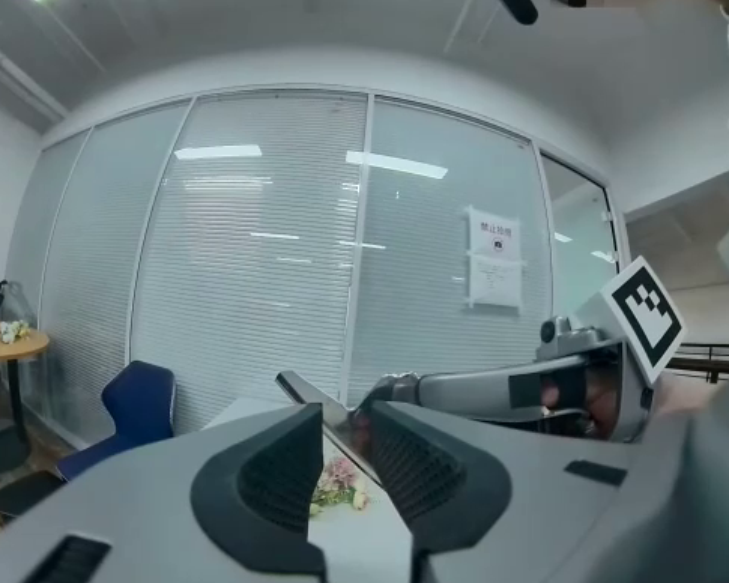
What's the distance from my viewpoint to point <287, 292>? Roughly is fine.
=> 36 in
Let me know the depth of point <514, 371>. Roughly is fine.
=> 5 in
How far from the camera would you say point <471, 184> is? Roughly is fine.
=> 44 in
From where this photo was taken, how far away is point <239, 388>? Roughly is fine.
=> 34 in
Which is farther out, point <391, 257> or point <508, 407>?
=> point <391, 257>
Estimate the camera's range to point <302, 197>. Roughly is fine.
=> 39 in
